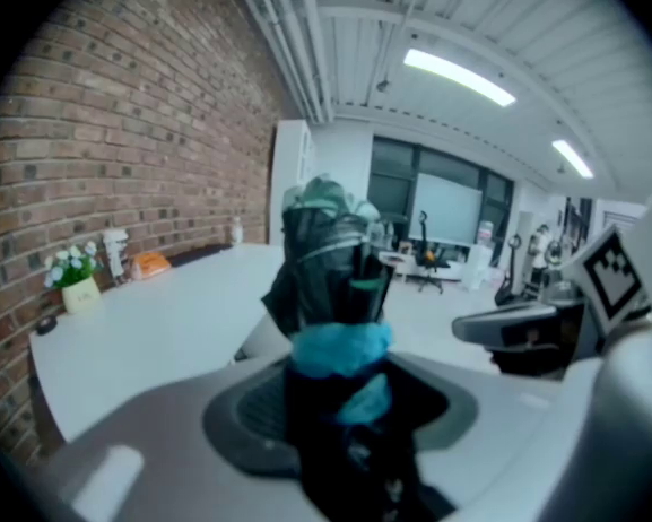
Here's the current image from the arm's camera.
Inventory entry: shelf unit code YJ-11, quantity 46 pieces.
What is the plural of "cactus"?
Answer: Cacti or cactuses
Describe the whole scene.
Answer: A wide-angle view shows a bright indoor room with a brick wall on the left and a white table beside it holding a potted plant and a few small items. A dark, plastic-wrapped object with a blue band stands in the center foreground. Windows, an office chair and various equipment are in the background under ceiling lights.
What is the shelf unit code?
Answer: The shelf unit code is YJ-11.
From this vantage point, how far off is the surface at <335, 281>? (Unit: millimetres)
Answer: 99 mm
What's the z-distance of the surface at <227, 155> from the camera? (Unit: millimetres)
Answer: 950 mm
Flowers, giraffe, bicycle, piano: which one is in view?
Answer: Flowers
Give the depth of the surface at <258, 268> relative to the camera. (Unit: millimetres)
Answer: 709 mm
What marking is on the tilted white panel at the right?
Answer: It has a black and white square pattern, like a fiducial marker.
How far is the point near <328, 275> from me, looking through this camera? (Unit: millimetres)
Answer: 100 mm
